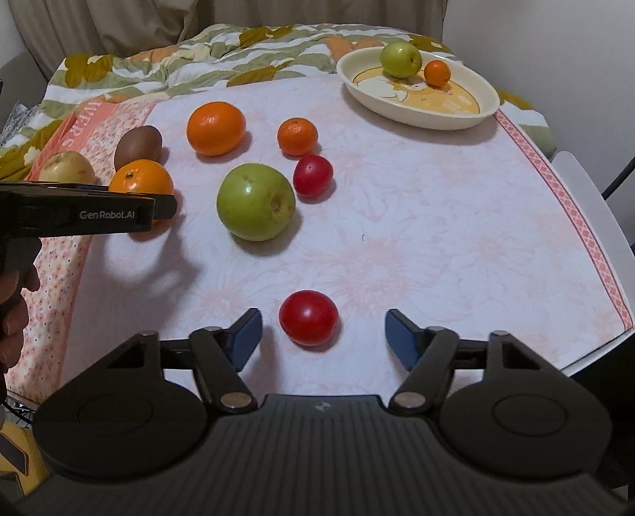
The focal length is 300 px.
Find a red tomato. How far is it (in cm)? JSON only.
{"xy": [308, 316], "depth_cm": 15.5}
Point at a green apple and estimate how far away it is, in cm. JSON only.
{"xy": [400, 60], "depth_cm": 31.3}
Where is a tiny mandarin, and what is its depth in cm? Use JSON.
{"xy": [437, 74], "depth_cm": 31.7}
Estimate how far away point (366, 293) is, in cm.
18.7
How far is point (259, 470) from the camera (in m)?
0.038
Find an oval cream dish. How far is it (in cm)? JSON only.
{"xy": [397, 111], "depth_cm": 25.9}
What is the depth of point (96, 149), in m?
0.298
